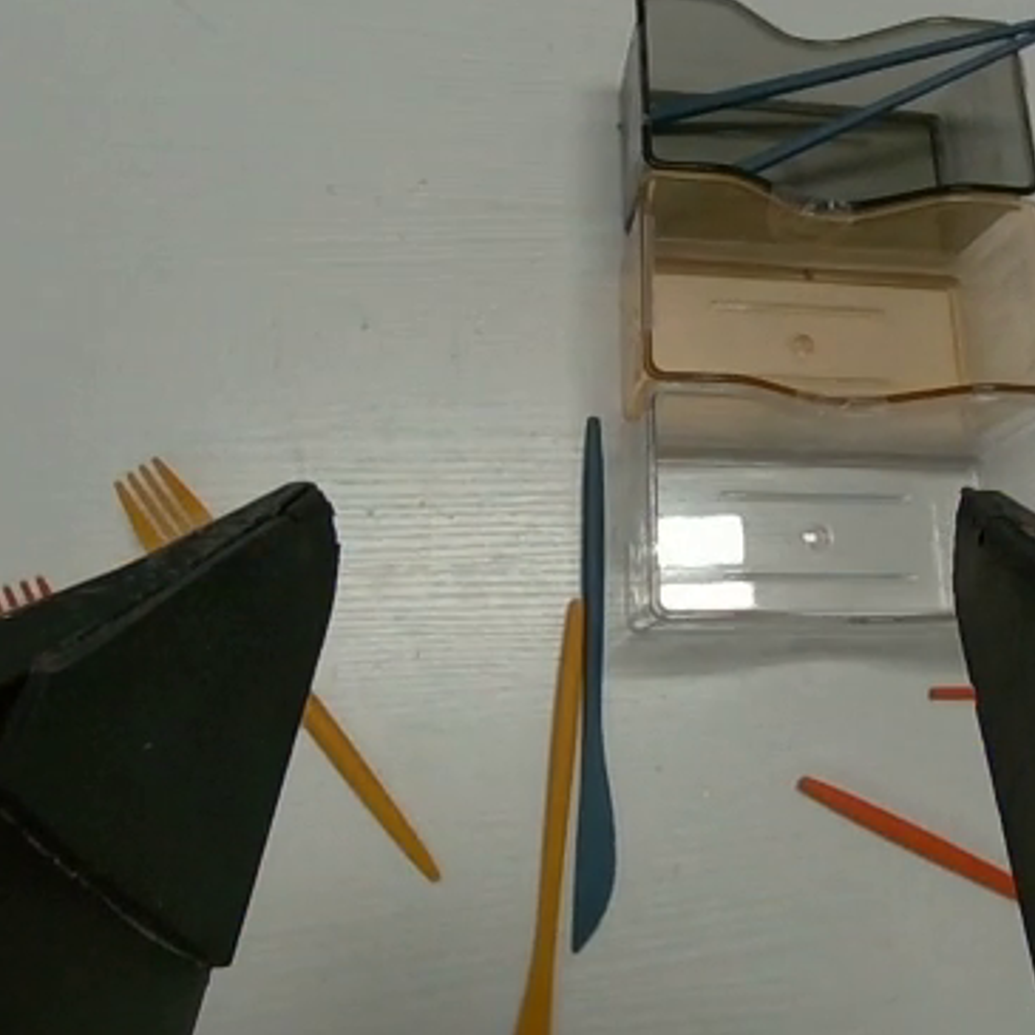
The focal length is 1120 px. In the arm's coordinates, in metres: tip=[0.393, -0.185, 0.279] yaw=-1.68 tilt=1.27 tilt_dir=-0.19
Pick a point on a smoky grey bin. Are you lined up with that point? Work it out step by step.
Smoky grey bin: at (985, 137)
Going straight down, the gripper lands at: (488, 703)
Offset right in the picture ≈ 0.193 m
Offset up in the picture ≈ 0.235 m
Picture right, in the arm's axes = (cos(yaw), sin(yaw)) = (cos(-1.68), sin(-1.68)) = (-0.109, -0.994)
Picture up, in the arm's axes = (-sin(yaw), cos(yaw)) = (0.994, -0.109)
Move = offset right * picture right + offset up * picture up = 0.193 * (-0.109, -0.994) + 0.235 * (0.994, -0.109) = (0.213, -0.217) m
Target = tip + move = (0.393, -0.185) + (0.213, -0.217) = (0.606, -0.402) m
Length of the move = sqrt(0.213^2 + (-0.217)^2) = 0.304 m
Lined up (within 0.02 m)? 0.304 >= 0.02, so no
